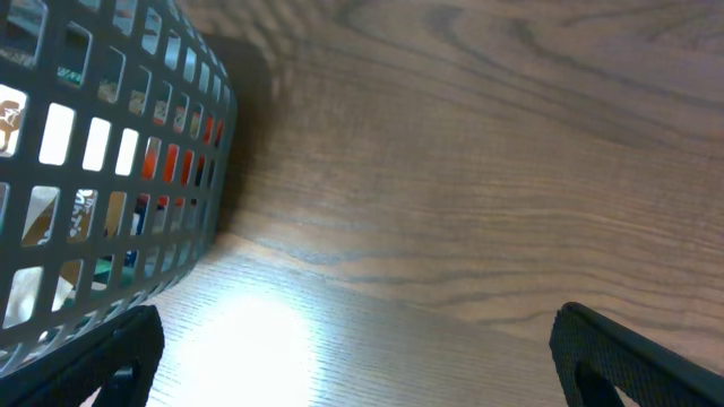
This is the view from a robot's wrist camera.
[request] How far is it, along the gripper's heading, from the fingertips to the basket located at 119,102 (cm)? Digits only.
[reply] 12.1
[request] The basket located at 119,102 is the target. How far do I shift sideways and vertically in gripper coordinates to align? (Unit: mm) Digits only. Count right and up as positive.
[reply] -125, 40
